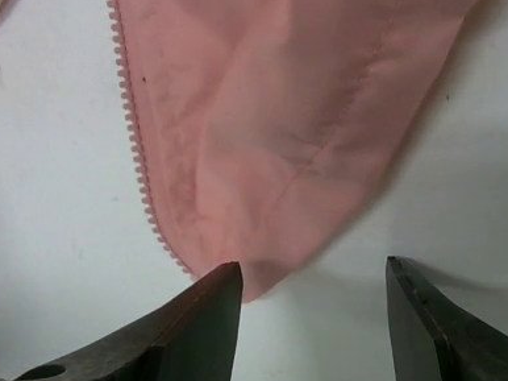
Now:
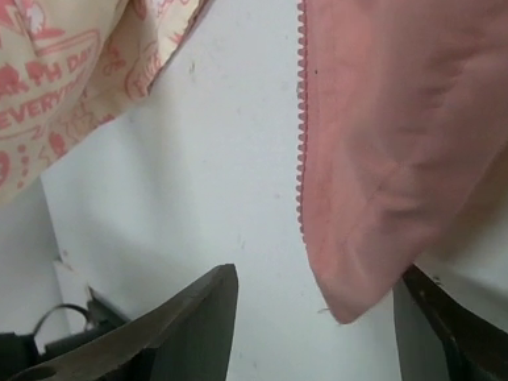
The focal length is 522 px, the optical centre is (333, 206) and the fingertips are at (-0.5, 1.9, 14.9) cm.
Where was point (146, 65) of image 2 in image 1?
out of view
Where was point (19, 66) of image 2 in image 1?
out of view
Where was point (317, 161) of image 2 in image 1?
[164, 162]
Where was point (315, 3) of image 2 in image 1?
[134, 10]
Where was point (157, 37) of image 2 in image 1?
out of view
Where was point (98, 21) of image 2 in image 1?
out of view
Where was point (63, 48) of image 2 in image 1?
out of view
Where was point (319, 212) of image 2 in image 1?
[172, 210]
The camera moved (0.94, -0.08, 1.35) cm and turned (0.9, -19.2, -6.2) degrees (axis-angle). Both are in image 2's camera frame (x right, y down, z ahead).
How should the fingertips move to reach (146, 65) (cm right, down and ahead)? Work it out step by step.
Match in image 1: out of view, so can't triangulate
Depth by eye ~ 27.5 cm
Right of the camera = (x - centre x) * depth / focal length = (146 - 333) * 27.5 / 522 = -9.9 cm
Down from the camera = (y - centre y) * depth / focal length = (65 - 206) * 27.5 / 522 = -7.4 cm
From the fingertips = (right, down, depth) - fingertips = (-9.9, -7.4, 27.5) - (-0.5, 1.9, 14.9) = (-9.4, -9.3, 12.6) cm
Between the fingers? no
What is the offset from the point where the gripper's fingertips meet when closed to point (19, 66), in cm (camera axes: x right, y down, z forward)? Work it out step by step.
Match in image 1: out of view, so can't triangulate
Depth by eye ~ 22.7 cm
Right of the camera ~ -13.9 cm
Down from the camera ~ -6.2 cm
From the fingertips = (right, down, depth) - fingertips = (-13.9, -6.2, 22.7) - (-0.5, 1.9, 14.9) = (-13.4, -8.1, 7.8) cm
Between the fingers? no
